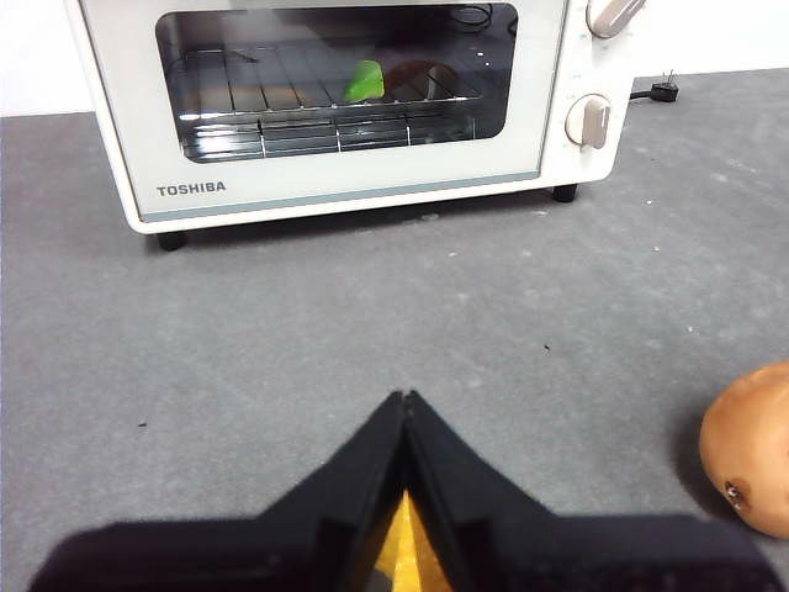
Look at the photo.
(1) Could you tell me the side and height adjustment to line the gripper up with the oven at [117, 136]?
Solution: Left by 17.1 centimetres / up by 4.3 centimetres
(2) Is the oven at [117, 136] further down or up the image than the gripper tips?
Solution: Up
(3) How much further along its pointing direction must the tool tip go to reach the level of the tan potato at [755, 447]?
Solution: 7.5 centimetres
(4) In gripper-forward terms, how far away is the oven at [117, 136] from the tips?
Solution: 24.1 centimetres
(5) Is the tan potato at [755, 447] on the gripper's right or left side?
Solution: Right
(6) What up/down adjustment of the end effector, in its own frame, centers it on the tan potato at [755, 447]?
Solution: Down by 5.7 centimetres
